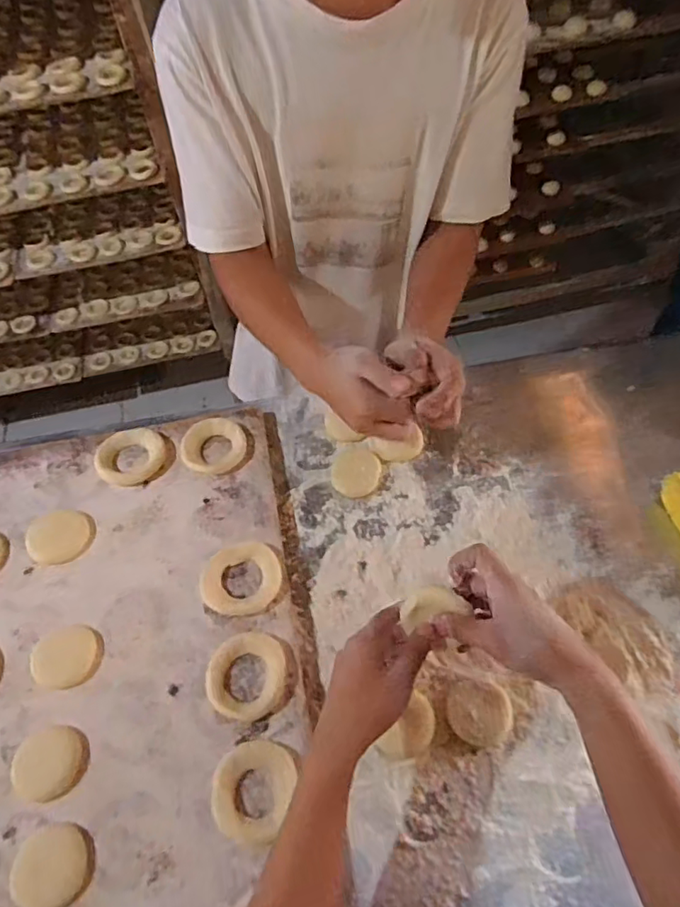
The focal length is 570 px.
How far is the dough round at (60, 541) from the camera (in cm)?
66.7
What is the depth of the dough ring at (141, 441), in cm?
71.1
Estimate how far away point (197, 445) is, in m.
0.71
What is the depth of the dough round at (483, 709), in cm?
55.9
